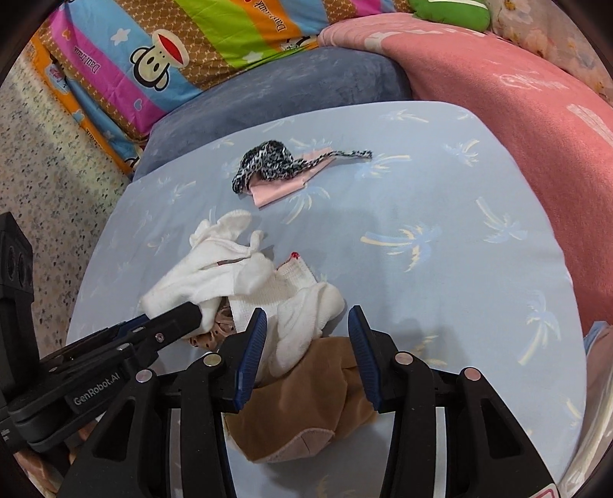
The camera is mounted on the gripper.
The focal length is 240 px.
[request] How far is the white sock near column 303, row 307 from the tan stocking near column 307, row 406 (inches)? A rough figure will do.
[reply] roughly 2 inches
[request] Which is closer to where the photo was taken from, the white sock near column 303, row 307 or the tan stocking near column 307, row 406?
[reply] the tan stocking
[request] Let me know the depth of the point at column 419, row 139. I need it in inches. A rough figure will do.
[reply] roughly 8 inches
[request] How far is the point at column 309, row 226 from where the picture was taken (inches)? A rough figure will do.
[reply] roughly 7 inches
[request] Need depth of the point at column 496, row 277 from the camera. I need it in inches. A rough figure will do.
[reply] roughly 5 inches
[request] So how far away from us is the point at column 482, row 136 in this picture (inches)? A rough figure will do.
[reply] roughly 7 inches
